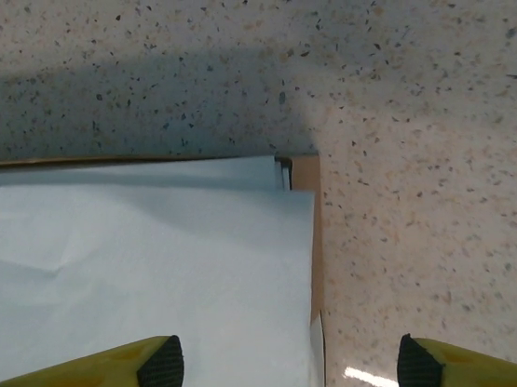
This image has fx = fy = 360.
Counting only the direction the gripper points, the white sheet at <97, 269> is ahead of the jaw tips by 0.047 m.
I need to move sideways to line up with the white sheet at <97, 269>, and the move is 0.075 m left.
